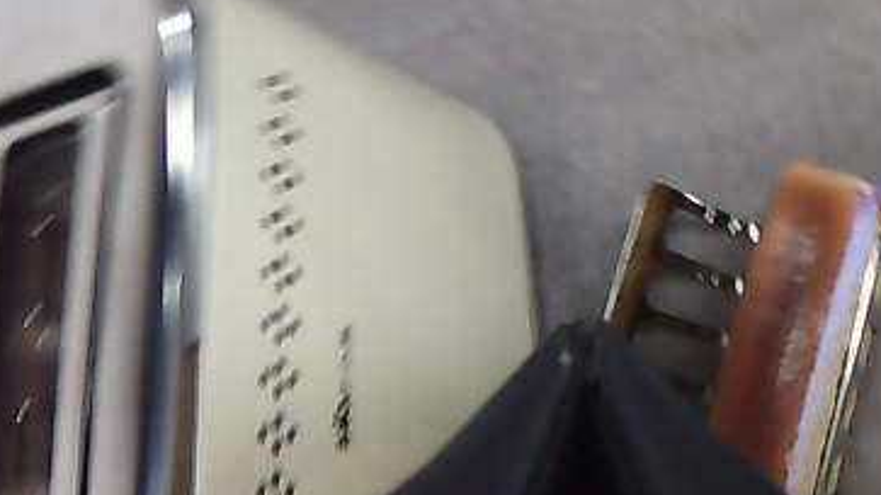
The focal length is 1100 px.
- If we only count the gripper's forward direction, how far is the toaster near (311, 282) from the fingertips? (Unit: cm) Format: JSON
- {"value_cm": 16.1}
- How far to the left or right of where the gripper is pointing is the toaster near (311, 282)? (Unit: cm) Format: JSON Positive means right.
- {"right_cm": -7.5}
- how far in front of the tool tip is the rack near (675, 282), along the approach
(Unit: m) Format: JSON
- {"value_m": 0.223}
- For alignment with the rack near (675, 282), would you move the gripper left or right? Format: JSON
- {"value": "right"}
